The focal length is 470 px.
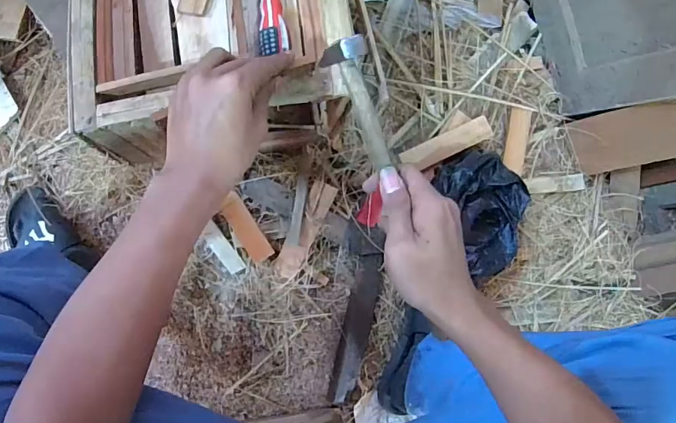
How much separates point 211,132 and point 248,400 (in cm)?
51.1

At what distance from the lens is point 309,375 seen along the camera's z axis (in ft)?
2.314

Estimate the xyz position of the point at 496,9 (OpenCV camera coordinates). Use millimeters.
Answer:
(290, -375, 755)

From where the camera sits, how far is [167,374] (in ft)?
2.228

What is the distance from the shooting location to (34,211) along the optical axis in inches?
23.88

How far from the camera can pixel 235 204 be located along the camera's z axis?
654 millimetres

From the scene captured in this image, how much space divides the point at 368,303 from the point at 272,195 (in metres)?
0.215

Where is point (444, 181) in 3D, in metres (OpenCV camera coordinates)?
(0.146, -0.044, 0.627)

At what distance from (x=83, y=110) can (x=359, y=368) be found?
1.767ft

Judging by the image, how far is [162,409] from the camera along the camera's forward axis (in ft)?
1.154

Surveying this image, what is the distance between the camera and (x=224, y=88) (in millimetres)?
322

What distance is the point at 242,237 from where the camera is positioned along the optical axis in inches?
26.02

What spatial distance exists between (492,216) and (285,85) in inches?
15.81

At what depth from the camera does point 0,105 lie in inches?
25.19

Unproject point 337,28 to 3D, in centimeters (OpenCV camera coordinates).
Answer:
(0.2, -17.7, 42.2)

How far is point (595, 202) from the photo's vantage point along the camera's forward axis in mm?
743
